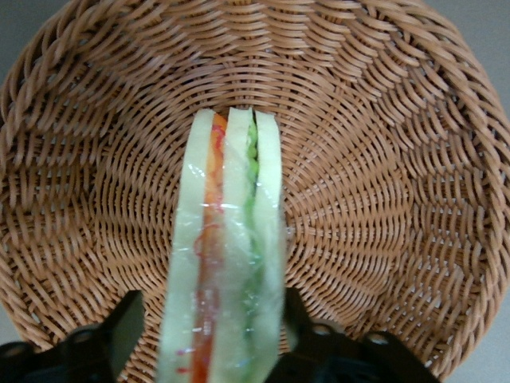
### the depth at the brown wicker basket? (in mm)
198 mm

